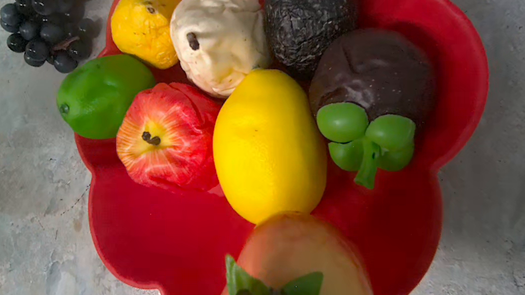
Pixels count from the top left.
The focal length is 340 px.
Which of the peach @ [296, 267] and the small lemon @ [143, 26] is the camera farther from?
the small lemon

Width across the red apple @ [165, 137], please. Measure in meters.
0.061 m

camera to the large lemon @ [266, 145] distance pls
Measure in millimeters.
176 mm

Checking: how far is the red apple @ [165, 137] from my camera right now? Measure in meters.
0.196 m

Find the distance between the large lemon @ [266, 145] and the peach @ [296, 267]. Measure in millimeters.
78 mm

